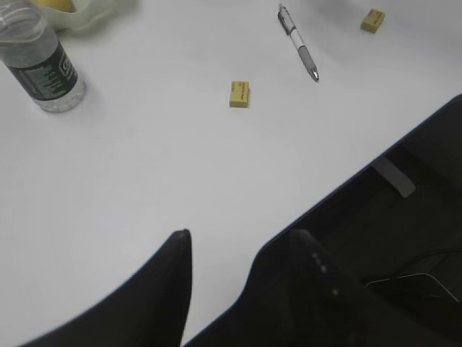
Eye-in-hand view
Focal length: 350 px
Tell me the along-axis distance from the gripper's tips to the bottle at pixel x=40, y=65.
Approximately 270 mm.
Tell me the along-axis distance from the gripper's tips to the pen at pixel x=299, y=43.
Approximately 397 mm.
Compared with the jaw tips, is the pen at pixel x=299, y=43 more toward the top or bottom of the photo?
Top.
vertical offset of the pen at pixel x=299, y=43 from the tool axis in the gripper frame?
Up by 48 mm.
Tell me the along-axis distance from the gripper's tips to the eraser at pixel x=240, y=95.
Approximately 316 mm.
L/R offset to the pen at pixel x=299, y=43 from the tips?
Right by 85 mm.
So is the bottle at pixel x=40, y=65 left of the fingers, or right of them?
Left.
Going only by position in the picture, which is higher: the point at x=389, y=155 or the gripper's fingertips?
The point at x=389, y=155.
